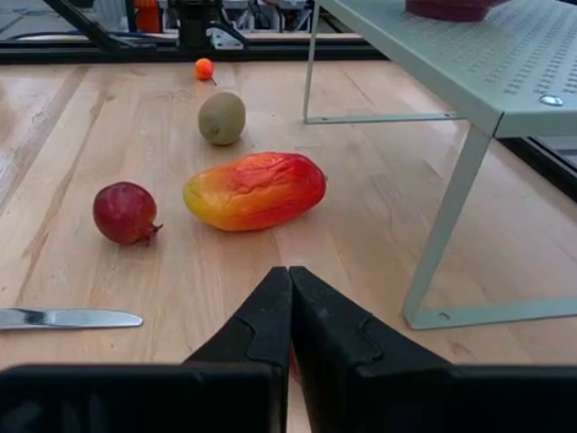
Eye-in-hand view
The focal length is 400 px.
Which way sideways should the red fruit at x=125, y=205 move so that it sits halfway across the photo horizontally?
Right
The red fruit at x=125, y=205 wider than 0.9 inches?
Yes
